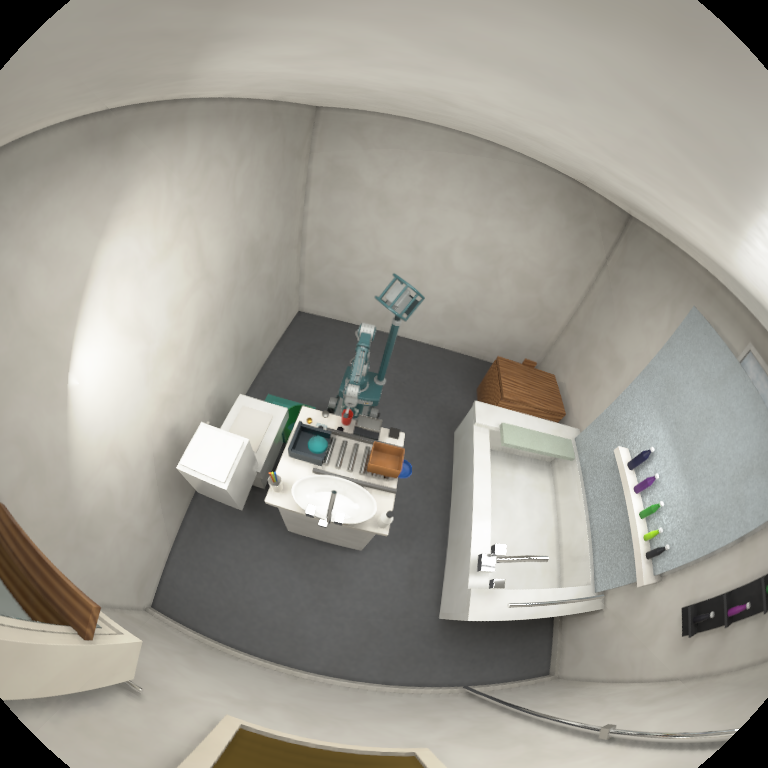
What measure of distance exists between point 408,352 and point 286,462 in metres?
2.441

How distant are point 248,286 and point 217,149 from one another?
1.236m

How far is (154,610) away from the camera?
1.298 meters

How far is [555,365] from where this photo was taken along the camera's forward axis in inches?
132.39

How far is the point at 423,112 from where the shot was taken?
1.260 metres

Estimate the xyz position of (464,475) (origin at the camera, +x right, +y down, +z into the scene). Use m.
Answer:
(0.659, 0.749, 2.308)

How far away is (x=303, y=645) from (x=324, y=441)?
1563 millimetres

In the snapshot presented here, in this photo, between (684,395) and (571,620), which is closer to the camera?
(684,395)

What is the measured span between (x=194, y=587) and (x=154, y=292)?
2068mm

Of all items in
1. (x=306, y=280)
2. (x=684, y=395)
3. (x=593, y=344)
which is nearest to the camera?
(x=684, y=395)

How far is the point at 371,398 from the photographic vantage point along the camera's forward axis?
2.054 metres

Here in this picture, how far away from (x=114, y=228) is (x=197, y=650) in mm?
2352

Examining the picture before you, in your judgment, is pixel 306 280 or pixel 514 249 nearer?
pixel 514 249

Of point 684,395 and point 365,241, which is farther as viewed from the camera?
point 365,241

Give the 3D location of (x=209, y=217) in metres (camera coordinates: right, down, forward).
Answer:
(-1.070, -1.021, 1.416)

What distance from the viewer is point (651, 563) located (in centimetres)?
113.0

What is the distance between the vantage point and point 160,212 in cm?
100.9

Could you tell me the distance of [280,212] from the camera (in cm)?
232.5

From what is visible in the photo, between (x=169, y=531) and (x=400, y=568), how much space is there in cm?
184.5

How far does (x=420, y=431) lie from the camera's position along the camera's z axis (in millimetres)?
2971

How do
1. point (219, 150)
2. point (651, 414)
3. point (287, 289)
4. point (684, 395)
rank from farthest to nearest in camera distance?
point (287, 289) > point (651, 414) > point (684, 395) > point (219, 150)

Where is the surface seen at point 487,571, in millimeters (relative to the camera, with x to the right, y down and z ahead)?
(645, 1169, 1532)

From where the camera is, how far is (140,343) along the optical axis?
3.913 ft
